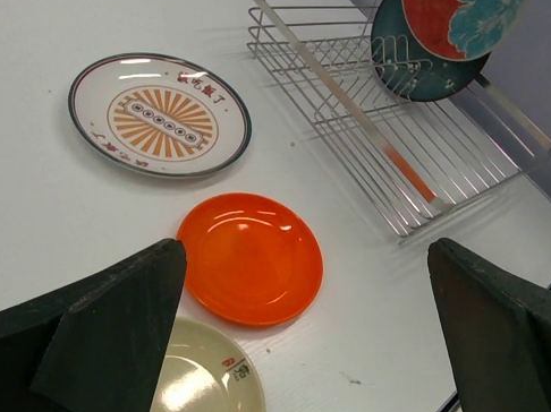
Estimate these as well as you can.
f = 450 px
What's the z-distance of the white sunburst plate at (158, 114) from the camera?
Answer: 0.519 m.
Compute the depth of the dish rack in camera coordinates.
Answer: 0.764 m.
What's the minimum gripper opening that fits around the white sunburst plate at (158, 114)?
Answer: 0.197 m.
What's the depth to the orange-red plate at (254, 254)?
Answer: 0.458 m.
